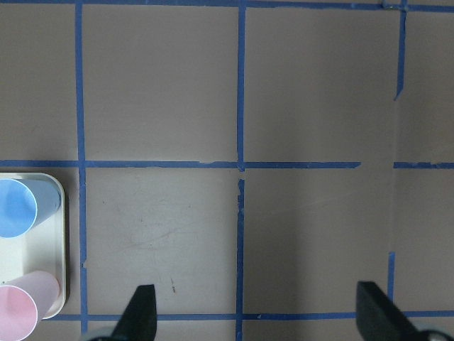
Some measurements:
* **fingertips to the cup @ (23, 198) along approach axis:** 31.9cm
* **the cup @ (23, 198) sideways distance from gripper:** 31.7cm to the left
